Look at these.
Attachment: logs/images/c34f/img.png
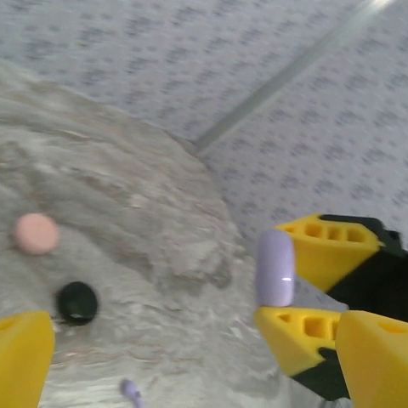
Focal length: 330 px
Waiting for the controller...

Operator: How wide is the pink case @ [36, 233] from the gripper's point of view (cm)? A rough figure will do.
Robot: Approximately 5 centimeters.
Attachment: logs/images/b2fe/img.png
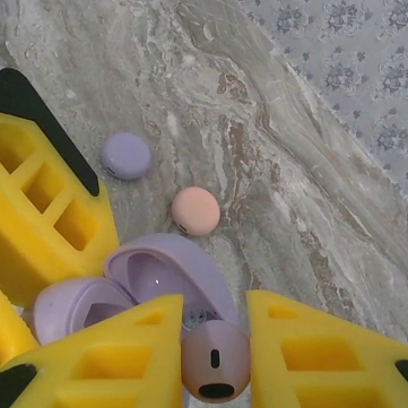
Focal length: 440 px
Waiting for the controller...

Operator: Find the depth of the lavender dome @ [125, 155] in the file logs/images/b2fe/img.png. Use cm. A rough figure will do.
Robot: Approximately 43 centimeters.
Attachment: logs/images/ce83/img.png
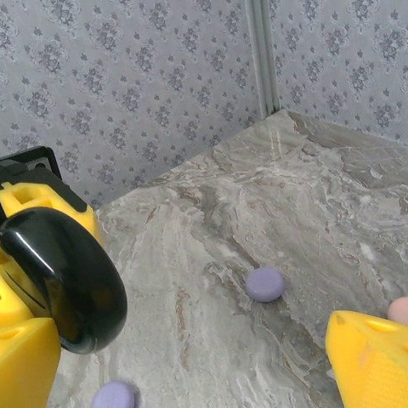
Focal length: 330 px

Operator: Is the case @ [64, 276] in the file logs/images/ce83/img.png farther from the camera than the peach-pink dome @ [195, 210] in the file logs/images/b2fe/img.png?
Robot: No.
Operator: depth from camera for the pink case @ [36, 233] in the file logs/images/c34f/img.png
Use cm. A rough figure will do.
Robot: Approximately 37 centimeters.
